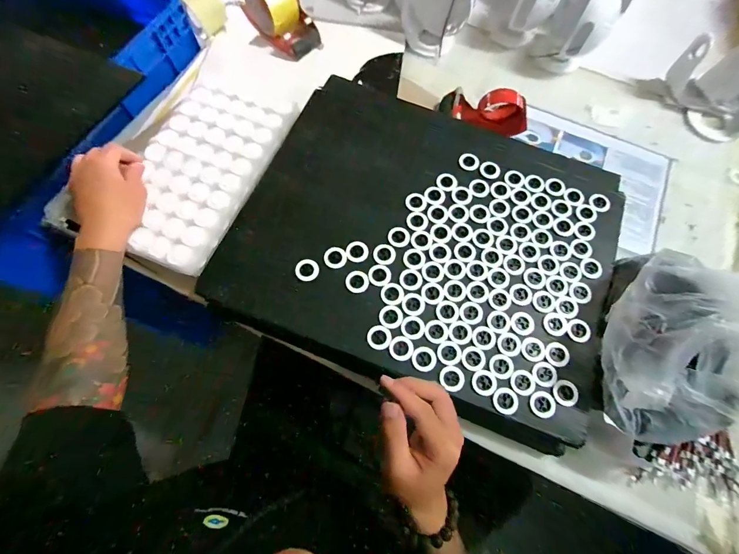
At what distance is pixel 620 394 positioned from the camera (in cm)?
38.1

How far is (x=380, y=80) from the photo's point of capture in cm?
62.2

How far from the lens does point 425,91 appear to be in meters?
0.61

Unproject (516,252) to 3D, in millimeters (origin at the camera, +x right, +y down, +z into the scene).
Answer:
(197, -33, 458)

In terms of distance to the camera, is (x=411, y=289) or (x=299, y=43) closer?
(x=411, y=289)

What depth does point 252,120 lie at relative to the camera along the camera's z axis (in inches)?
20.51

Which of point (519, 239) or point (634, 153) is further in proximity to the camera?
point (634, 153)

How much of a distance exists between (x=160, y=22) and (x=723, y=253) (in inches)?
38.57

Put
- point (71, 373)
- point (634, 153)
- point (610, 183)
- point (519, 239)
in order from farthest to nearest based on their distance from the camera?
1. point (634, 153)
2. point (610, 183)
3. point (519, 239)
4. point (71, 373)

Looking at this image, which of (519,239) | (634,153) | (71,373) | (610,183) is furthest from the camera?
(634,153)

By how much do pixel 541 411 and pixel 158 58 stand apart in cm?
78.7

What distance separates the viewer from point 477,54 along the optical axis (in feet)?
2.15

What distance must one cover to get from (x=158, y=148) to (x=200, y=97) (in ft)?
0.36

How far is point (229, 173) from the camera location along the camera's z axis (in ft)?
1.60

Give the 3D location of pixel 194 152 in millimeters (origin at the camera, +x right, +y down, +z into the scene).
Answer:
(-254, -181, 497)

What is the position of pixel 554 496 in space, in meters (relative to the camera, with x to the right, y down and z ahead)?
(0.279, 0.330, 0.515)

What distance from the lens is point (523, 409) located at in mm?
395

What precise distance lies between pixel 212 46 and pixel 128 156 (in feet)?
1.03

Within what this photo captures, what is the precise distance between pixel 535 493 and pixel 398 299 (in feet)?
1.32

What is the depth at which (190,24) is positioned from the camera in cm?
60.9

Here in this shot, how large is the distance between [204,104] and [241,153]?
110mm

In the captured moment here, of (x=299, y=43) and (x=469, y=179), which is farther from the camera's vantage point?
(x=299, y=43)

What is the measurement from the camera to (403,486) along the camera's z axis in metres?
0.32
